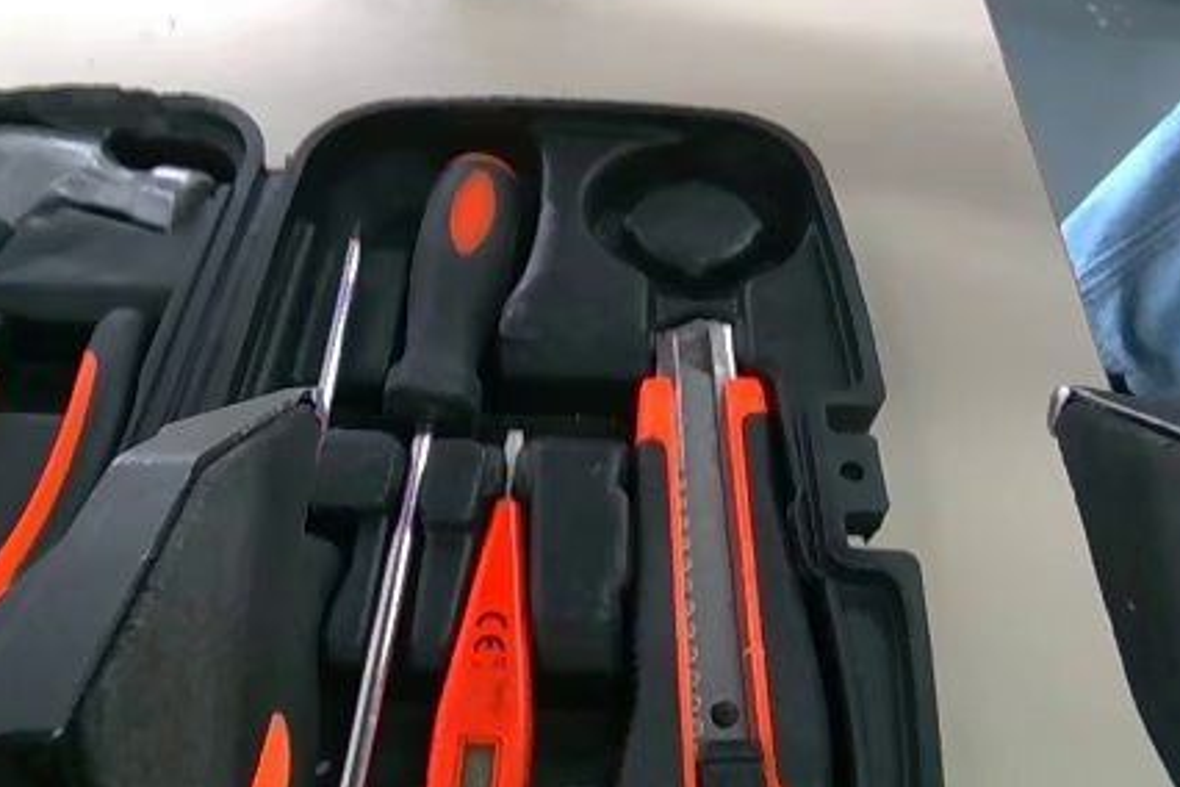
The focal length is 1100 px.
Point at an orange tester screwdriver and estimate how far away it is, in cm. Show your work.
Position in the image: (477, 777)
Edges: (440, 707), (533, 719)
Apparent size = √((533 - 440)² + (719 - 707)²) = 94 px
Actual size ≈ 1.7 cm
Distance from the camera = focal length × actual size / apparent size = 1100 × 1.7 / 94 = 19.9 cm
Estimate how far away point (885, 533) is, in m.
0.245
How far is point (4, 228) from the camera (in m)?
0.276
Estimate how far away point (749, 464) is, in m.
0.230
